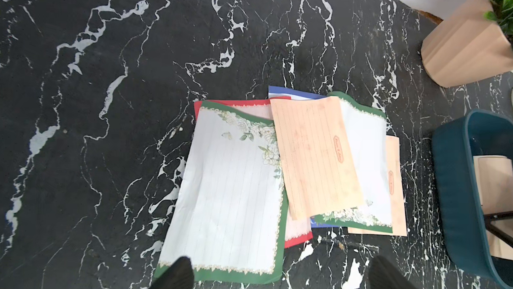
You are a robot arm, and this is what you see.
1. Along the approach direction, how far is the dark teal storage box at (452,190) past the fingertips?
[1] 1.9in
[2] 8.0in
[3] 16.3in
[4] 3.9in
2
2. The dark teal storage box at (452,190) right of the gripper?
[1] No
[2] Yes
2
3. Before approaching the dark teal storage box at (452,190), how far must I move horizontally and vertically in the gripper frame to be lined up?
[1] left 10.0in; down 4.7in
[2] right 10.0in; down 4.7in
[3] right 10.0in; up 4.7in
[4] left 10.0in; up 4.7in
2
